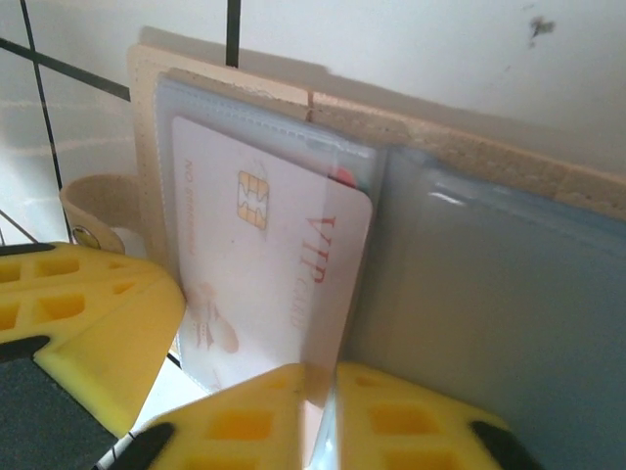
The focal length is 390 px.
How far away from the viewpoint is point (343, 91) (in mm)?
71

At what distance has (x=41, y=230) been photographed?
0.644 feet

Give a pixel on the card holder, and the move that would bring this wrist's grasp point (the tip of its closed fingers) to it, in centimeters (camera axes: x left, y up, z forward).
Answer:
(147, 147), offset (4.9, 6.0, 1.6)

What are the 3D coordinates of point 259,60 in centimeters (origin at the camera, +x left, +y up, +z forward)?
(1.1, 3.7, 8.0)

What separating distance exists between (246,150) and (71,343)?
0.182 feet

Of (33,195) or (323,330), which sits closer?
(323,330)

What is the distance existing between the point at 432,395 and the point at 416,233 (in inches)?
1.21

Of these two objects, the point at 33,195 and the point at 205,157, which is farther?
the point at 33,195

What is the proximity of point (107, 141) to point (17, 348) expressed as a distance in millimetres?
73

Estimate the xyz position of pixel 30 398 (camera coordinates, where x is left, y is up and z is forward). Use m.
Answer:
(0.059, -0.033, 0.080)

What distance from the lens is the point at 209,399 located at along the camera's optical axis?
72mm

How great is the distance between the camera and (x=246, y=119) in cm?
7.9

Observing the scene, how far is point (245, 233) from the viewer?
89 millimetres

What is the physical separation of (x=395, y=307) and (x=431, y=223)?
0.019m

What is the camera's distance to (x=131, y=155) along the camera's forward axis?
0.121 m

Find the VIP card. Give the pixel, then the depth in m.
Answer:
(264,255), 0.087 m

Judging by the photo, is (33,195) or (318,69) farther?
(33,195)

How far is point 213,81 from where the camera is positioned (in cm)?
8.7

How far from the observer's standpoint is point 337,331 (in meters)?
0.081
